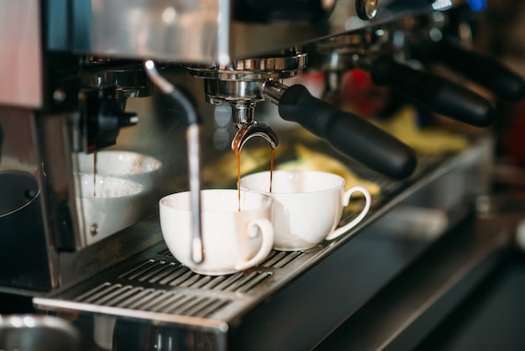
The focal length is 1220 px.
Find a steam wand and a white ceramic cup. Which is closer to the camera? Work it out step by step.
Steam wand: at (191, 154), depth ≈ 86.5 cm
White ceramic cup: at (305, 206), depth ≈ 98.8 cm
Comparison: 86.5 < 98.8
Closer: steam wand
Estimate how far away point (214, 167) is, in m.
1.163
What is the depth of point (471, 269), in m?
1.365
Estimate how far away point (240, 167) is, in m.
1.178
